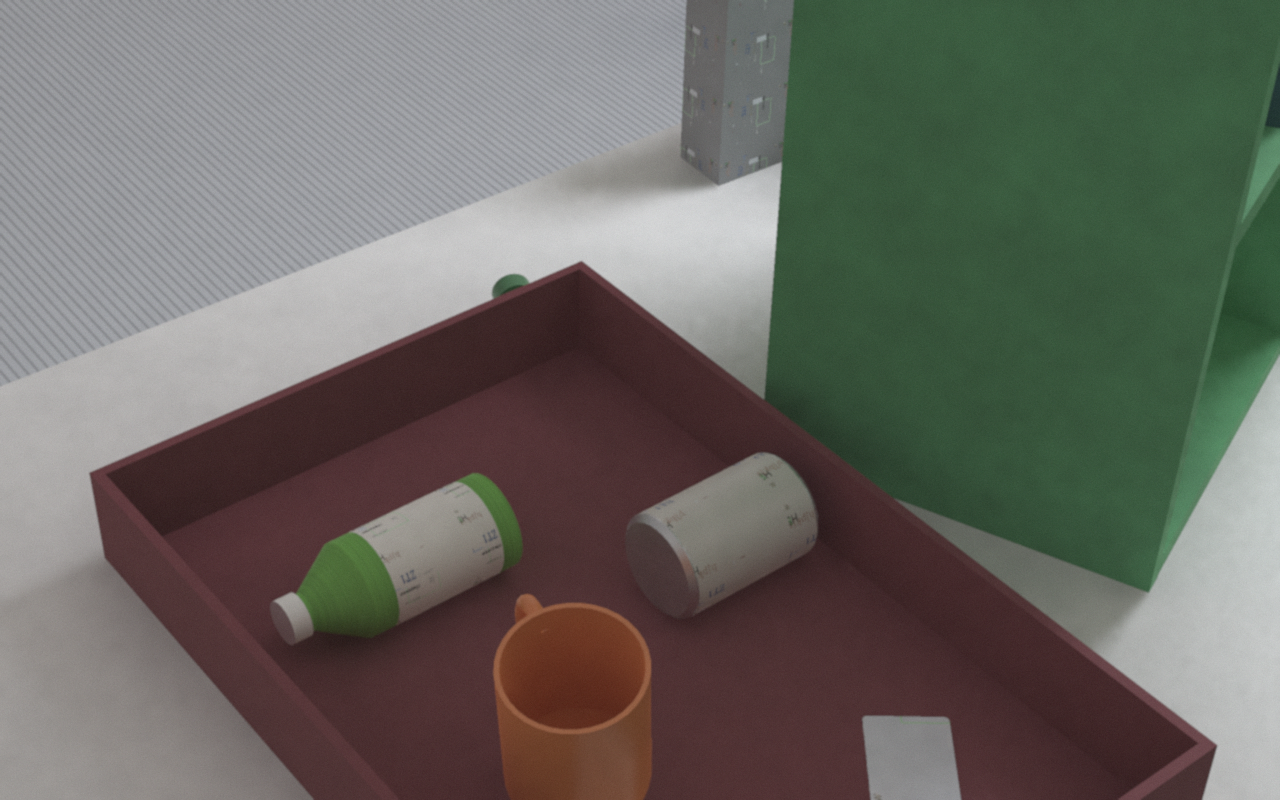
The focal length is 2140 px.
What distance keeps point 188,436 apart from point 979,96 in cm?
55.9

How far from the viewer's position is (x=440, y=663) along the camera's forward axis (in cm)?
136.0

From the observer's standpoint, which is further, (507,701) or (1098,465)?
(1098,465)

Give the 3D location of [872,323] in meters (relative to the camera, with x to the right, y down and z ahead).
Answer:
(0.154, -0.051, 1.422)

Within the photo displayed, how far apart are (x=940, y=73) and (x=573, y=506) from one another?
0.401 meters

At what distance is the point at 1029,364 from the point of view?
4.513 feet

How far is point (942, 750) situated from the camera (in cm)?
131.1

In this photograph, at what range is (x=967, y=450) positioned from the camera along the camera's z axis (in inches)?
56.74

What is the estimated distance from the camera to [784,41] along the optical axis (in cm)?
175.9

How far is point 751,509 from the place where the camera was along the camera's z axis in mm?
1378

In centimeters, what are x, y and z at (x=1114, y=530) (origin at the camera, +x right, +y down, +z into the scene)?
(31.3, 8.6, 141.5)

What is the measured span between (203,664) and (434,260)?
1.545 ft

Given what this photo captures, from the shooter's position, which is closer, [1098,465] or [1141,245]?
[1141,245]

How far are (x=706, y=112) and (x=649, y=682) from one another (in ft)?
2.379

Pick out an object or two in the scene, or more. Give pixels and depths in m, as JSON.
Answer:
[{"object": "mug", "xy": [573, 690], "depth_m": 1.265}, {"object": "bottle", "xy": [404, 563], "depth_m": 1.348}]

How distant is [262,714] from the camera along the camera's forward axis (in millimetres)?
1291

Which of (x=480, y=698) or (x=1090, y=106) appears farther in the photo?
(x=480, y=698)

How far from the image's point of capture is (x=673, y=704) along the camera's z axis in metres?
1.337
